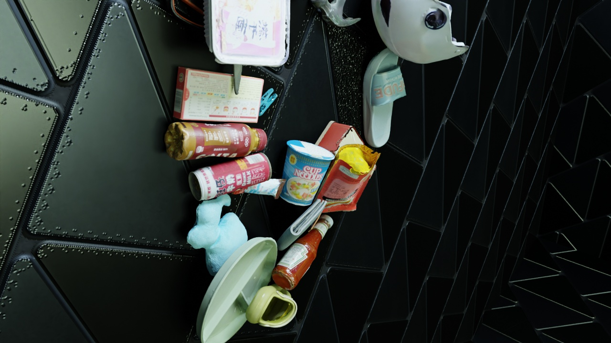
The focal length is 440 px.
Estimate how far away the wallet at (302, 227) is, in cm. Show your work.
Opposite edges: (277, 248), (326, 200)
True size across the view ≈ 14.0 cm
Size in pixels = √((326 - 277)² + (248 - 200)²) = 69 px
Distance from the camera = focal length · true size / size in pixels = 440 · 14.0 / 69 = 89.3 cm
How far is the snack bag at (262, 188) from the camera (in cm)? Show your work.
Opposite edges: (233, 192), (279, 197)
True size across the view ≈ 8.6 cm
Size in pixels = √((279 - 233)² + (197 - 192)²) = 46 px
Distance from the camera = focal length · true size / size in pixels = 440 · 8.6 / 46 = 82.3 cm
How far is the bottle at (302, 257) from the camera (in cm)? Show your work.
Opposite edges: (329, 216), (279, 286)
True size across the view ≈ 18.9 cm
Size in pixels = √((329 - 279)² + (286 - 216)²) = 86 px
Distance from the camera = focal length · true size / size in pixels = 440 · 18.9 / 86 = 96.7 cm
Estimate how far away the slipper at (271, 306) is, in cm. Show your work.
Opposite edges: (246, 308), (297, 308)
True size across the view ≈ 10.4 cm
Size in pixels = 297 - 246 = 51 px
Distance from the camera = focal length · true size / size in pixels = 440 · 10.4 / 51 = 89.7 cm
